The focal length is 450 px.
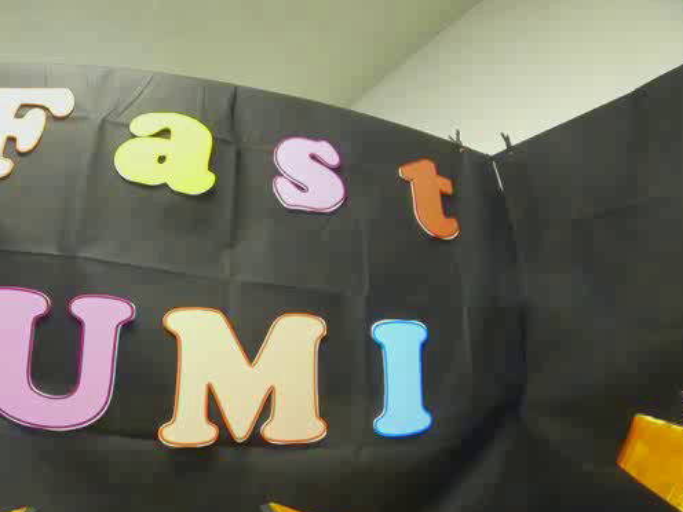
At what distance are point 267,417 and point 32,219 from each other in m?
0.653

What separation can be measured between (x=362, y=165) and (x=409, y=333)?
48.4 centimetres

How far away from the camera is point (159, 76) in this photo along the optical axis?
100.0cm

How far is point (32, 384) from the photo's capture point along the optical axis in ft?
1.934

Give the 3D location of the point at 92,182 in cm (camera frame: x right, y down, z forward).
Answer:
(-50.2, -18.9, 79.4)

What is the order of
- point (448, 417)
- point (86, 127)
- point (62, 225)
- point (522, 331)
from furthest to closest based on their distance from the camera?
point (522, 331) > point (448, 417) > point (86, 127) > point (62, 225)

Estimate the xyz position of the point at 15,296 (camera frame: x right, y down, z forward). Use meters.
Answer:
(-0.583, 0.076, 0.628)

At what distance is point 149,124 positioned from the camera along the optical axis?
91.1 cm

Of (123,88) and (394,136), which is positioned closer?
(123,88)

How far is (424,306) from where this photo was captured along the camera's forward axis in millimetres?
1047

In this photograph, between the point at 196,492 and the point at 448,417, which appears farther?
the point at 448,417

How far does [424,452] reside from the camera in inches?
36.27

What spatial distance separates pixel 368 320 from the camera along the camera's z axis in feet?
3.124

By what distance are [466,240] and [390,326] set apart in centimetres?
41.6

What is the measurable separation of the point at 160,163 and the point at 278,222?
11.72 inches

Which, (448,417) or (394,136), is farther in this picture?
(394,136)

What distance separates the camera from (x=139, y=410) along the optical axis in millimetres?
664

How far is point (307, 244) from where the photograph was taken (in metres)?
0.950

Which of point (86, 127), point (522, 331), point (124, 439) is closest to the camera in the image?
point (124, 439)

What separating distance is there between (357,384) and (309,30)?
2180 millimetres

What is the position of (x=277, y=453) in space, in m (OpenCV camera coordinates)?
(-0.096, 0.423, 0.755)

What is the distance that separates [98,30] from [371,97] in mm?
1720

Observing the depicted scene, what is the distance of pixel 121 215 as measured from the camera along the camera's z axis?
79.1 cm
